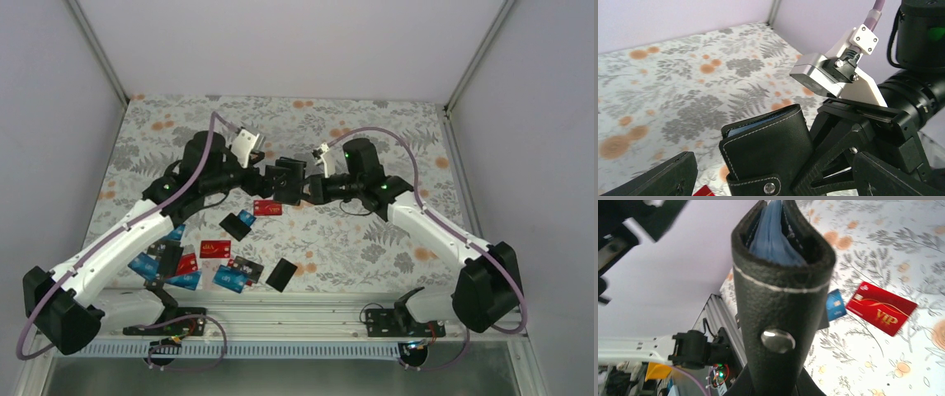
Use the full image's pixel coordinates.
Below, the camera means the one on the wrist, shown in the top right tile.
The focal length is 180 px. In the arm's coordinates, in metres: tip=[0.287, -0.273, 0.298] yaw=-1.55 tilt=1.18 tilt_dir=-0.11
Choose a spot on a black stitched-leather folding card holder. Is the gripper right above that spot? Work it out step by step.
Black stitched-leather folding card holder: at (768, 150)
Going straight down, the gripper lands at: (750, 193)
Offset right in the image ≈ 0.008 m
Offset up in the image ≈ 0.028 m
Image right, in the arm's axes = (cos(yaw), sin(yaw)) = (cos(-1.55), sin(-1.55)) = (0.021, -1.000)
Image up, in the arm's axes = (-sin(yaw), cos(yaw)) = (1.000, 0.021)
Move = offset right * image right + offset up * image up = 0.008 * (0.021, -1.000) + 0.028 * (1.000, 0.021) = (0.028, -0.007) m
Goal = tip + move = (0.287, -0.273) + (0.028, -0.007) = (0.315, -0.280) m
Distance to move = sqrt(0.028^2 + (-0.007)^2) = 0.029 m
Lined up (within 0.02 m)? 0.029 >= 0.02, so no
